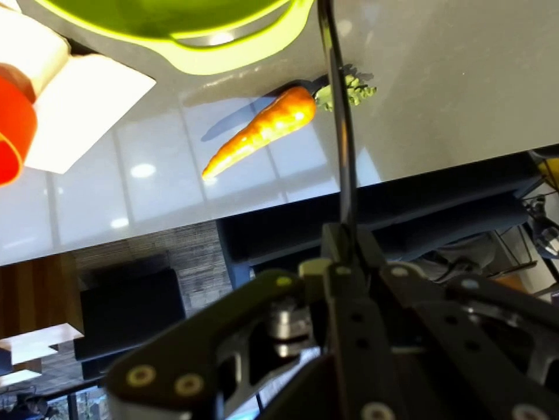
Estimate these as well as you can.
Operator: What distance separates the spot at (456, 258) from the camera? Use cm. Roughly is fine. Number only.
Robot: 231
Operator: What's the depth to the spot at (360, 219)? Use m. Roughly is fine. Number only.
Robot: 2.00
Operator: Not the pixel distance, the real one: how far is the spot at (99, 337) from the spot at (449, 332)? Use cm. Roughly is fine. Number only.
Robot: 298
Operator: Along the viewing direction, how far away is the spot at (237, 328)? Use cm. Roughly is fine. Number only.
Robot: 10
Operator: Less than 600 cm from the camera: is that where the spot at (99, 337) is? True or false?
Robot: true
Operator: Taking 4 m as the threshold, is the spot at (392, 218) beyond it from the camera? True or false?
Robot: false
